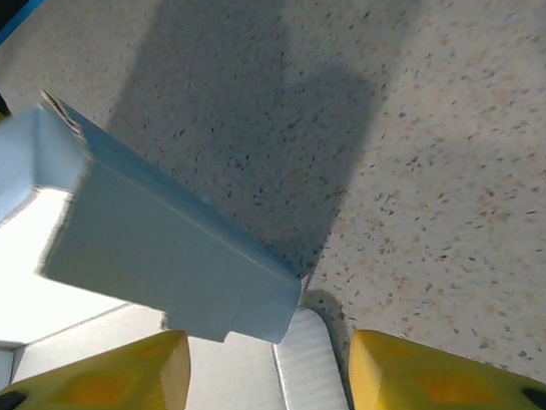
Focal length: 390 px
Prompt: Is pixel x=71, y=321 or pixel x=387, y=223 the nearer one? Tell me briefly.
Response: The closer one is pixel x=387, y=223.

Prompt: Depth-wise, which is further back, pixel x=523, y=346 or pixel x=370, y=338? Tell me briefly.
Response: Probably pixel x=523, y=346.

Prompt: Which is farther away in this picture, pixel x=20, y=175 or pixel x=445, y=255? Tell me briefly.
Response: Pixel x=445, y=255 sits farther back.

Prompt: Depth reading at pixel x=24, y=150? Tell me briefly.
Response: Estimated at 9.9 cm.

Prompt: I want to know how far pixel x=370, y=338 is from pixel x=71, y=321. Tell me briefly.
Response: roughly 21.0 cm

Prompt: how far away is pixel x=24, y=150 from pixel x=20, y=175
Tell me briefly.
Response: About 0.7 cm apart.

Prompt: What is the true 3D distance from pixel x=445, y=255 to pixel x=387, y=223? Tell me briefly.
Response: Around 2.9 cm, point to point.

